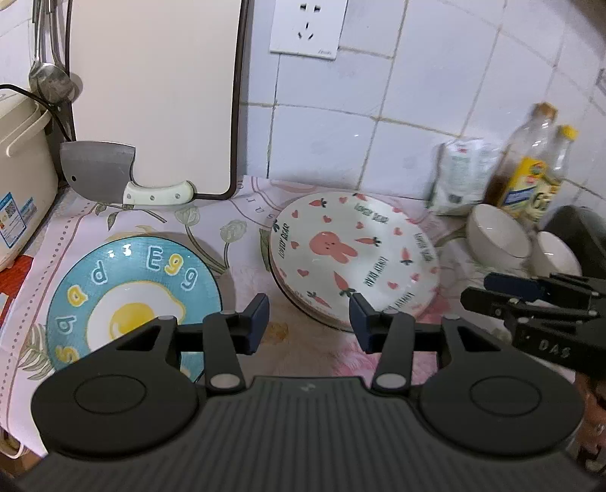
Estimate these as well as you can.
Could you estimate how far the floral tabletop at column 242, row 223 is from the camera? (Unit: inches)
about 14.6 inches
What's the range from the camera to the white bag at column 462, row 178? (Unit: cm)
about 40.1 centimetres
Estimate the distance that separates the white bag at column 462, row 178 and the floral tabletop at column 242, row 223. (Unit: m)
about 0.347 metres
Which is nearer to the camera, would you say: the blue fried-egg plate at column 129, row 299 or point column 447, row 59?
the blue fried-egg plate at column 129, row 299
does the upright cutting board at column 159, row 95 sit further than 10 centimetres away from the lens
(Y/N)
Y
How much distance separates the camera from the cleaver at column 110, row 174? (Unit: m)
about 0.343 metres
